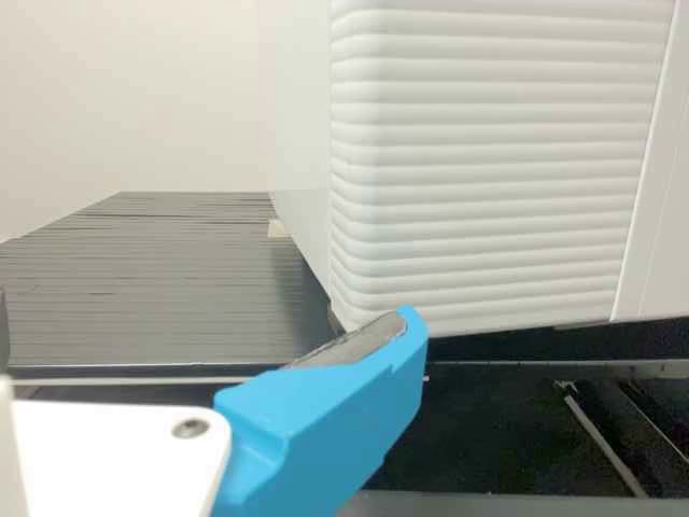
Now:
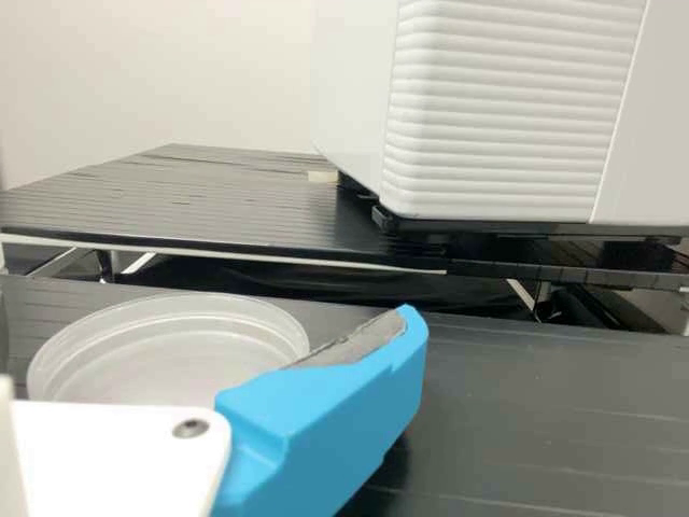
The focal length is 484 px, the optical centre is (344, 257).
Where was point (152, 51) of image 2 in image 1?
[92, 93]
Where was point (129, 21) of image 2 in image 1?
[65, 62]
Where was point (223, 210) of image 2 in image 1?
[155, 300]
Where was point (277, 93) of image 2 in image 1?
[234, 128]
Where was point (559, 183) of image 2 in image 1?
[567, 279]
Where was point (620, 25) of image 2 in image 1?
[636, 69]
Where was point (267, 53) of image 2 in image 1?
[220, 86]
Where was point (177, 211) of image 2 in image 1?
[95, 309]
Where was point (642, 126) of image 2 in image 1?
[671, 197]
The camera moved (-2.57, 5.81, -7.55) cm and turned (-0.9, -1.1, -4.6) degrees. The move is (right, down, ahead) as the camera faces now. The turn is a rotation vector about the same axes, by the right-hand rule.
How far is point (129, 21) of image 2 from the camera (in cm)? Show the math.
In image 1: (65, 62)
Lens distortion: small
With the camera's turn undone = (65, 62) rotated by (0.9, 1.1, 4.6) degrees = (92, 34)
Shift in x = 92 - 129 = -37 px
Pixels from centre = 92 - 344 = -252 px
Depth = (focal length * move right - pixels from centre * move ahead) / shift = (484 * (-2.57) - (-252) * (-7.55)) / (-37) = (-1243.88 - 1902.6) / (-37) = -3146.48 / (-37) = 85.0 cm
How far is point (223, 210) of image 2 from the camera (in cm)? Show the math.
In image 1: (155, 300)
Lens distortion: small
With the camera's turn undone = (155, 300) rotated by (0.9, 1.1, 4.6) degrees = (163, 277)
Shift in y = 277 - 210 = 67 px
Pixels from centre = 277 - 257 = 20 px
Depth = (focal length * move down - pixels from centre * move ahead) / shift = (484 * 5.81 - 20 * (-7.55)) / 67 = (2812.04 - (-151)) / 67 = 2963.04 / 67 = 44.2 cm
